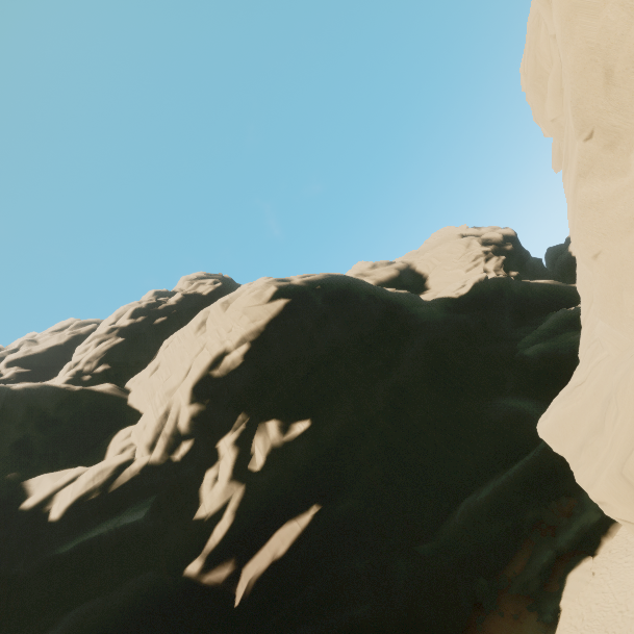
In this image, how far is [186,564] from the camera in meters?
23.3

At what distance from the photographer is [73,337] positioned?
62553mm

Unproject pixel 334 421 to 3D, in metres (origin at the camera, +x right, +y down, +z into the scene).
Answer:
(1.53, 9.09, 29.23)

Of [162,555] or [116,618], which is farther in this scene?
[162,555]

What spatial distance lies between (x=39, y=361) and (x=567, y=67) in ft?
252

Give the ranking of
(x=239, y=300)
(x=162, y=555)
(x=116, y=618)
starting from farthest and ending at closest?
(x=239, y=300)
(x=162, y=555)
(x=116, y=618)

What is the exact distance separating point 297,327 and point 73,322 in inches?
2281

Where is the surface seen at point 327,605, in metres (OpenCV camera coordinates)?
(0.67, 18.69, 21.92)

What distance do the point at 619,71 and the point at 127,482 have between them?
118 ft

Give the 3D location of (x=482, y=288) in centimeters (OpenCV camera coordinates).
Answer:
(2591, -440, 5201)

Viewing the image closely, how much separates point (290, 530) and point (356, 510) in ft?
19.5

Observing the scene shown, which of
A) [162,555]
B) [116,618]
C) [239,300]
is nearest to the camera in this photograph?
[116,618]

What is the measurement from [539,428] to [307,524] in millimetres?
17062

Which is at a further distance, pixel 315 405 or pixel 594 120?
pixel 315 405

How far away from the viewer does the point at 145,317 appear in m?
53.9

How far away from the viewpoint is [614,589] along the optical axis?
1803 centimetres

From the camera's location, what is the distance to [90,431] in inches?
1469

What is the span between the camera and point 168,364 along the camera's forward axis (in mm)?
39428

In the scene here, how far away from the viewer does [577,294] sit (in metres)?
52.6

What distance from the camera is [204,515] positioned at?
25328 mm

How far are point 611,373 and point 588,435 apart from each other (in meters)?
2.41

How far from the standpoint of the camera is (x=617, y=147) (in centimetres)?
775

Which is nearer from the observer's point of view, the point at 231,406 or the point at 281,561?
the point at 281,561
